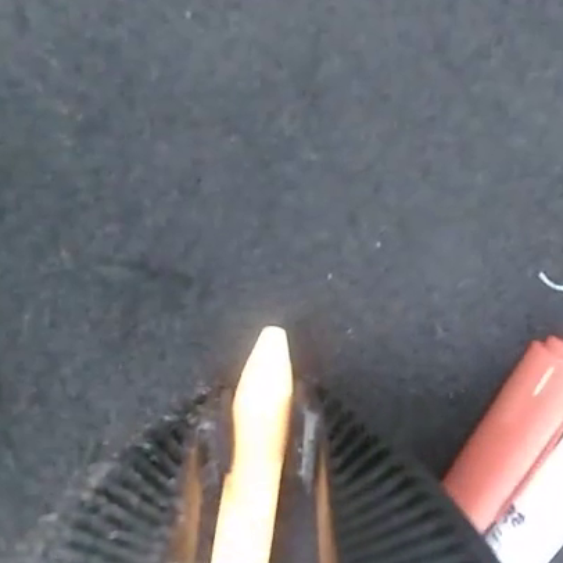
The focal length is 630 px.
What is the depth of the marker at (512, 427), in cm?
11.2
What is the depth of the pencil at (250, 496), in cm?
12.4
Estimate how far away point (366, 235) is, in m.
0.108
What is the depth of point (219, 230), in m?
0.107
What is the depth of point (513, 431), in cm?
11.5
